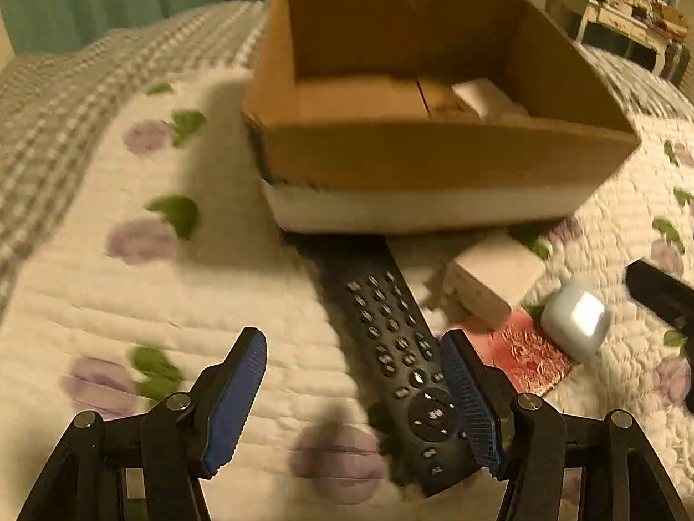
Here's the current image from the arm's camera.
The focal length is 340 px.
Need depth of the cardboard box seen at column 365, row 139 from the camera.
13.5 cm

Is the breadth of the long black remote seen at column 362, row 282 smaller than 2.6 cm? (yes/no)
no

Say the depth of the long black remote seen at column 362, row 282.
18.6 cm

